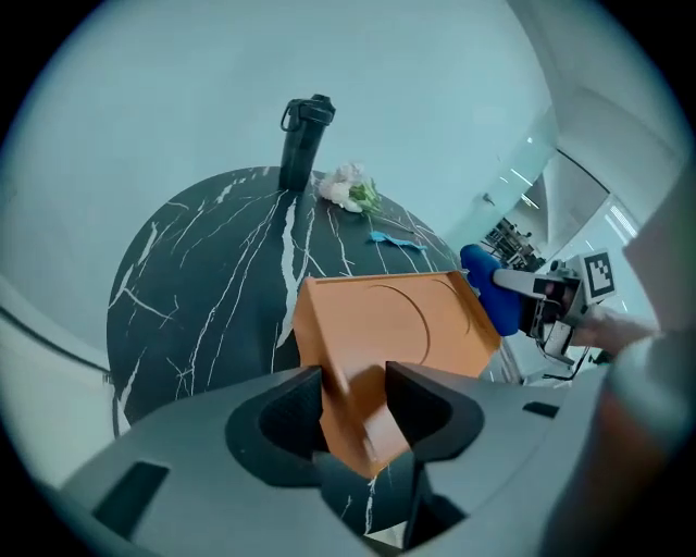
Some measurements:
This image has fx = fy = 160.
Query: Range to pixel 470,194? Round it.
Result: Seen from the camera, pixel 470,194 lies at a depth of 138 cm.
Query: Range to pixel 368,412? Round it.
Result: Seen from the camera, pixel 368,412 lies at a depth of 9 cm.
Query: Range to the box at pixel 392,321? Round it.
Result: Seen from the camera, the box at pixel 392,321 lies at a depth of 14 cm.
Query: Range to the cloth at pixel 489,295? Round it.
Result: Seen from the camera, the cloth at pixel 489,295 lies at a depth of 19 cm.
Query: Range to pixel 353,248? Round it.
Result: Seen from the camera, pixel 353,248 lies at a depth of 30 cm.
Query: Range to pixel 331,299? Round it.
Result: Seen from the camera, pixel 331,299 lies at a depth of 13 cm.
